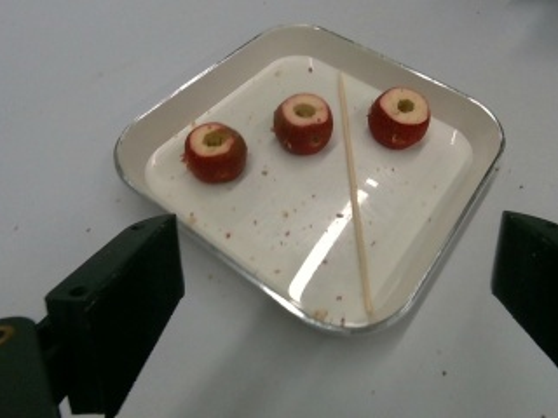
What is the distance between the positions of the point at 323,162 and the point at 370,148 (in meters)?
0.03

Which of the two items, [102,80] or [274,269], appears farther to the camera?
[102,80]

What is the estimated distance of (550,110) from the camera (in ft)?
0.72

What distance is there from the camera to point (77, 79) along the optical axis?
23.1 cm

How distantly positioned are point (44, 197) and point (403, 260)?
0.17m

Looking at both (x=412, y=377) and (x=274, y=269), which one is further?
(x=274, y=269)

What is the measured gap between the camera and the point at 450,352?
0.14 metres

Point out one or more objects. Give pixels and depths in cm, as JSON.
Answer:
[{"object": "thin wooden skewer", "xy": [354, 190], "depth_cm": 18.2}]

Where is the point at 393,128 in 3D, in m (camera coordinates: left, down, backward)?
(-0.057, -0.040, -0.184)

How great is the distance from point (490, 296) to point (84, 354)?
0.15m

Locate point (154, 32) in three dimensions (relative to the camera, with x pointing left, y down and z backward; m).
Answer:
(0.083, -0.119, -0.258)

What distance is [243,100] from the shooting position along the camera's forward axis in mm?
218

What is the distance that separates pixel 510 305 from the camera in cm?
8.8

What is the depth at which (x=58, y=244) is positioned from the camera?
171 mm

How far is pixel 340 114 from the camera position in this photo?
0.21 metres

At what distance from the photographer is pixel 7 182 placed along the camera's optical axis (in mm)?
190

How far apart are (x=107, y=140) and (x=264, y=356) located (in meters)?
0.14

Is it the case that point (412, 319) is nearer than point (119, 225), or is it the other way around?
point (412, 319)
